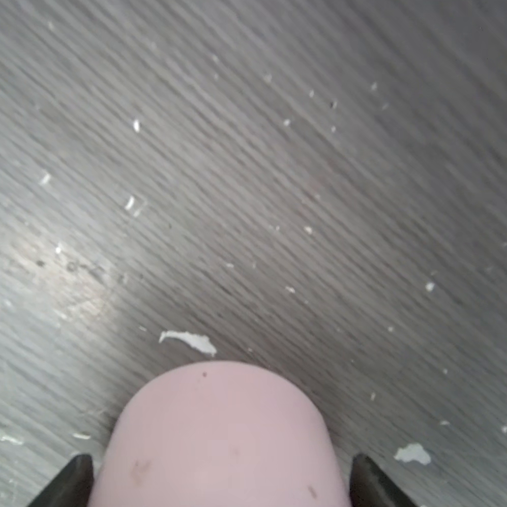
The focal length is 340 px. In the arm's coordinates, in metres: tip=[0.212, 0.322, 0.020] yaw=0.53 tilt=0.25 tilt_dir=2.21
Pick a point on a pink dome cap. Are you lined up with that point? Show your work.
Pink dome cap: pixel (221, 412)
Spot straight below the gripper: (229, 450)
Offset right in the image ≈ -0.002 m
Offset up in the image ≈ 0.024 m
Image right, in the arm's axes = (cos(yaw), sin(yaw)) = (cos(0.53), sin(0.53)) = (0.863, 0.506)
Image up, in the arm's axes = (-sin(yaw), cos(yaw)) = (-0.506, 0.863)
Move = offset right × image right + offset up × image up = -0.002 × (0.863, 0.506) + 0.024 × (-0.506, 0.863) = (-0.014, 0.020) m
Goal = tip + move = (0.212, 0.322) + (-0.014, 0.020) = (0.198, 0.342) m
Length of the move = √((-0.014)² + 0.020²) = 0.024 m
Lined up (within 0.02 m)? 0.024 ≥ 0.02, so no
